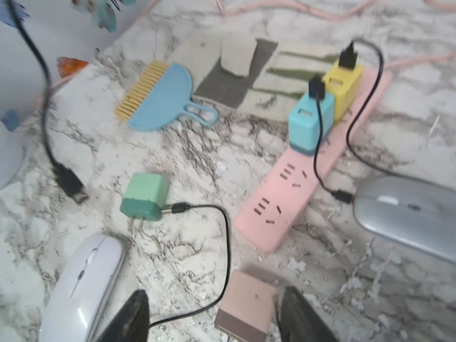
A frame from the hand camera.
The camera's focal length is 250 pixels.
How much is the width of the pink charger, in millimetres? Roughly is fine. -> Somewhere near 41 mm.
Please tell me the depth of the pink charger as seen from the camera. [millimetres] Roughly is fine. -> About 199 mm.
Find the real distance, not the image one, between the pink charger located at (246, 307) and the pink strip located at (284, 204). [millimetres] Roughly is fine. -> I get 88 mm.
